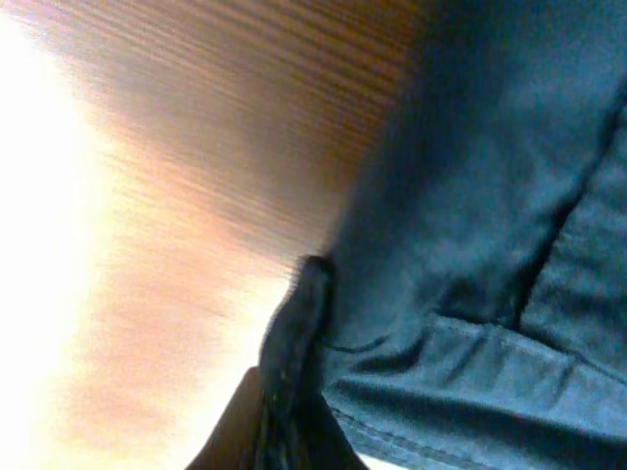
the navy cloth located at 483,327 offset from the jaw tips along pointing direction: 3 cm
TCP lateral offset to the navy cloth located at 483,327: right 6 cm
